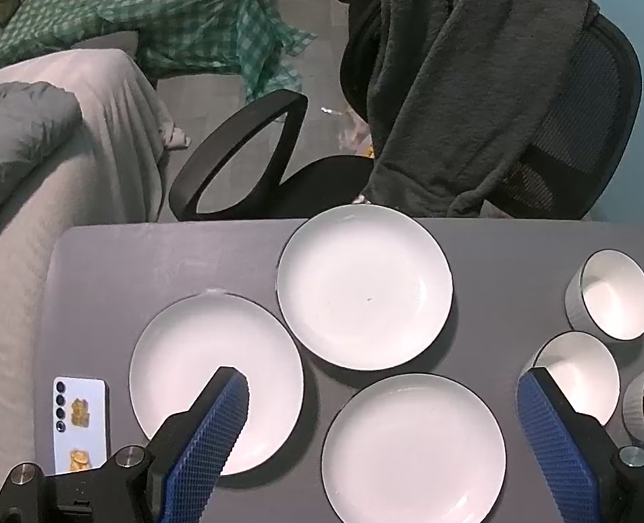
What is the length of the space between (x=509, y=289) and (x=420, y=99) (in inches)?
11.46

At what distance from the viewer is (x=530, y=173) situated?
0.518 m

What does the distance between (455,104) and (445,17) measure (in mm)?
123

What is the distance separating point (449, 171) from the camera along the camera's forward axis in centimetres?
59.0

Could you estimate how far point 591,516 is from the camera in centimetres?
5.9

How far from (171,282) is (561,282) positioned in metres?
0.432

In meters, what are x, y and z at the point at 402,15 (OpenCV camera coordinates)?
(0.092, -0.313, 0.455)

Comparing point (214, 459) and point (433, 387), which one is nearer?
point (214, 459)

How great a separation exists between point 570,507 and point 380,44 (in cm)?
57.3

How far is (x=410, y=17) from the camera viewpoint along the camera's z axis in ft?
1.495

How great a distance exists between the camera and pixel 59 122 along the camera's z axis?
2.433 ft

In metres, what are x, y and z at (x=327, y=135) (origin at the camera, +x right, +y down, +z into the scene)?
(0.010, -0.413, 1.328)

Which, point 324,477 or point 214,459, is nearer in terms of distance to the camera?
point 214,459

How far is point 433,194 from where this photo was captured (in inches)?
25.14

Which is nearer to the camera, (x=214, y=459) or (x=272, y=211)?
(x=214, y=459)

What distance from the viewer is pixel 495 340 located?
0.396m

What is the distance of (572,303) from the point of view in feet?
1.282

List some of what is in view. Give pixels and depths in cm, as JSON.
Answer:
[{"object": "white phone", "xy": [78, 424], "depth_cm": 35.3}, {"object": "black office chair", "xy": [573, 123], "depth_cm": 43.0}, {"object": "grey table", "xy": [505, 252], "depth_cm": 43.2}]
